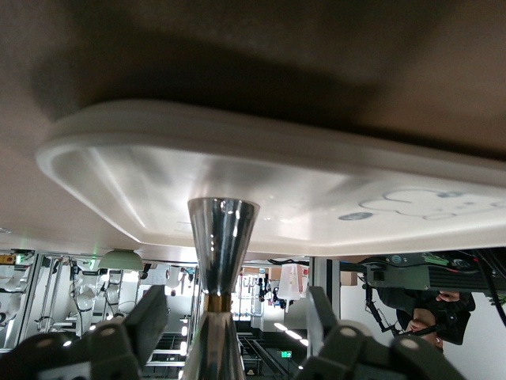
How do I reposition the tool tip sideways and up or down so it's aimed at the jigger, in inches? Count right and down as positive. (-0.3, -1.9)
